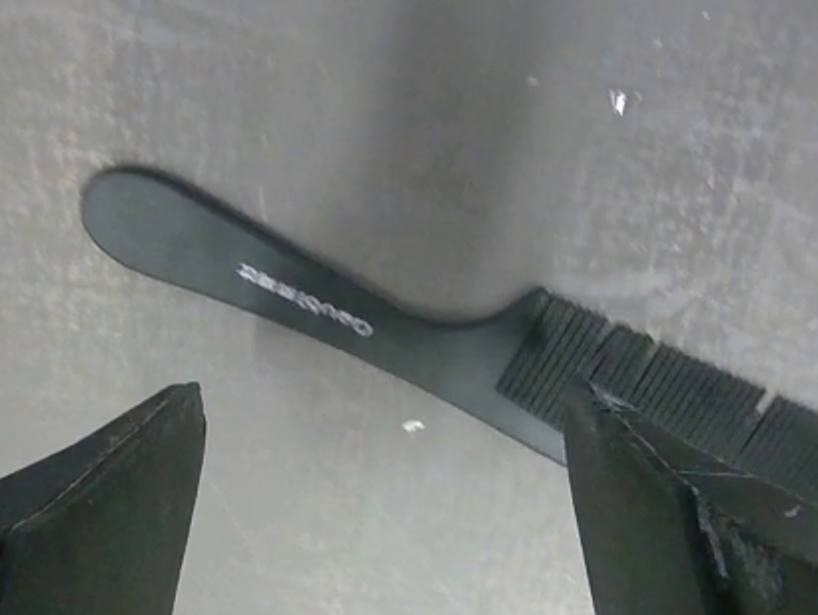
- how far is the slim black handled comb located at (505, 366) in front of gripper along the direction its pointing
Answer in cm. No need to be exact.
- about 2 cm
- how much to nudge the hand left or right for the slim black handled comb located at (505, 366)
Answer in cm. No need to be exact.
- right: 3 cm
